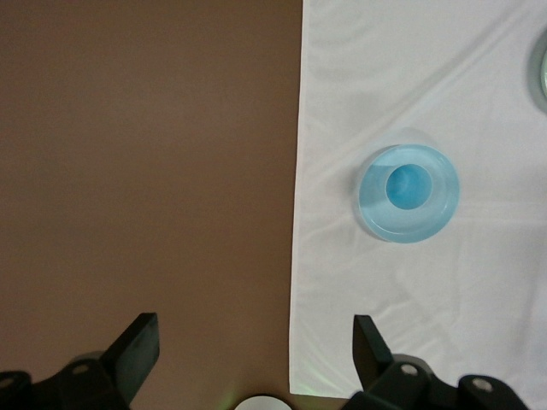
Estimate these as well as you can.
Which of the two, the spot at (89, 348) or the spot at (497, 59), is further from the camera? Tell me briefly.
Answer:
I'd go with the spot at (89, 348).
